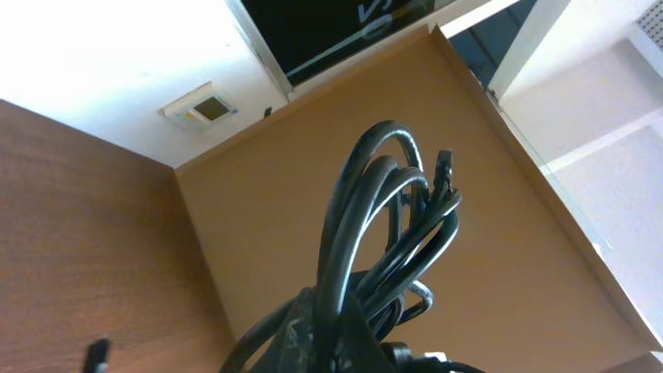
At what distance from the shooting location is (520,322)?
2.202 ft

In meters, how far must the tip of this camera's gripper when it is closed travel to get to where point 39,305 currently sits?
0.51

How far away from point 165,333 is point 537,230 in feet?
2.50

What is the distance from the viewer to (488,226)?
2.388ft

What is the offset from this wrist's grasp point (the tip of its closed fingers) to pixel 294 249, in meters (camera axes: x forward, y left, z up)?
(0.739, 0.092, -0.120)

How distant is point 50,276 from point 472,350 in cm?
74.3

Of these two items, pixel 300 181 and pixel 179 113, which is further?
pixel 300 181

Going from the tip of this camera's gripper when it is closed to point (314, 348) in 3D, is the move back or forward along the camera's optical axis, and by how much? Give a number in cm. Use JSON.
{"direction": "back", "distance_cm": 3.0}

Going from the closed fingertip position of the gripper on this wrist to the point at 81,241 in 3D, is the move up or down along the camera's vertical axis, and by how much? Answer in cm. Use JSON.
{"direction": "down", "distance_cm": 5.4}

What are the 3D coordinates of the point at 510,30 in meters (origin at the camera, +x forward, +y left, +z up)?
(3.077, -1.644, 1.447)

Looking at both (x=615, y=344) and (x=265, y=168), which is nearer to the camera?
(x=615, y=344)

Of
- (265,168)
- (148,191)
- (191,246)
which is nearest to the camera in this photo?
(148,191)

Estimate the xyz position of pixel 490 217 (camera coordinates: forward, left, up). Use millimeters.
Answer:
(731, -345, -65)

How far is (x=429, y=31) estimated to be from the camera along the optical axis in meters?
0.88

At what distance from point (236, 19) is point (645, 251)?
2.18 meters

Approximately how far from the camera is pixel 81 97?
23.15 inches

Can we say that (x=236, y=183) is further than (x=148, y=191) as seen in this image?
Yes

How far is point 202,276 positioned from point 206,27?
556mm

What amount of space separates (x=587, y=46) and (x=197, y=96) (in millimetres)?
1826

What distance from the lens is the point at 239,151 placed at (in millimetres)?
930

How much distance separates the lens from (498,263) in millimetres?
706

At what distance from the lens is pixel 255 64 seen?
2.352ft

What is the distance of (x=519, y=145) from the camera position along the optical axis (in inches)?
28.49

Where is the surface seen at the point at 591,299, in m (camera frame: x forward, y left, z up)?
(0.651, -0.507, -0.221)

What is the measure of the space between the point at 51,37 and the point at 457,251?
2.633ft

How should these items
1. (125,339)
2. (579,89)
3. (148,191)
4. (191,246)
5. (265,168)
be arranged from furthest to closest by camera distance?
1. (579,89)
2. (265,168)
3. (191,246)
4. (148,191)
5. (125,339)

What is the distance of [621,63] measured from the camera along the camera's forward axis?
176.5 cm
